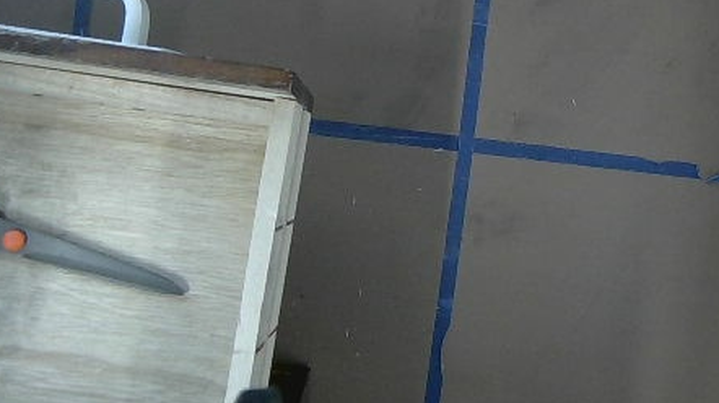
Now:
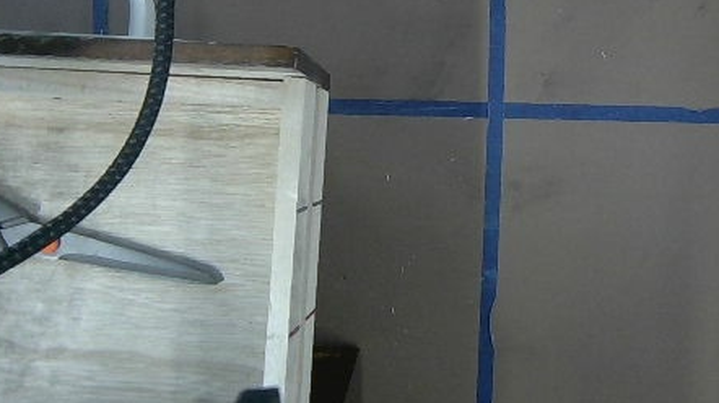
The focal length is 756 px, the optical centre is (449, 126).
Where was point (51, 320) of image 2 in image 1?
[8, 318]
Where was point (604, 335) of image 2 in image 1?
[550, 372]
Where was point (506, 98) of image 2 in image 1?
[477, 133]
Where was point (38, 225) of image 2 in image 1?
[5, 220]
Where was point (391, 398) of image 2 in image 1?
out of view
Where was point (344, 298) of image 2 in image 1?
[299, 316]
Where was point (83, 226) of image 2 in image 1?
[52, 226]
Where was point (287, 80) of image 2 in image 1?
[277, 101]
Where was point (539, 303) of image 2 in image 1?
[490, 335]
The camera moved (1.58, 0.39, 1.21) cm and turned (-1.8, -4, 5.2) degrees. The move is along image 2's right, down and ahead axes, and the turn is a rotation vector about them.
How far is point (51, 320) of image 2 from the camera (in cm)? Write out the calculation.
Match in image 1: (8, 318)
Lens distortion: small
Without the rotation = (8, 318) rotated by (1.8, 4, -5.2) degrees = (96, 322)
Parallax in x = 96 - 51 = 45 px
Pixels from centre = 96 - 449 = -353 px
Depth = (focal length * move right - pixels from centre * move ahead) / parallax = (756 * 1.58 - (-353) * 1.21) / 45 = (1194.48 - (-427.13)) / 45 = 1621.61 / 45 = 36.0 cm
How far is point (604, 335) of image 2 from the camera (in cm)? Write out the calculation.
Match in image 1: (550, 372)
Lens distortion: small
Without the rotation = (550, 372) rotated by (1.8, 4, -5.2) degrees = (624, 336)
Parallax in x = 624 - 604 = 20 px
Pixels from centre = 624 - 449 = 175 px
Depth = (focal length * move right - pixels from centre * move ahead) / parallax = (756 * 1.58 - 175 * 1.21) / 20 = (1194.48 - 211.75) / 20 = 982.73 / 20 = 49.1 cm
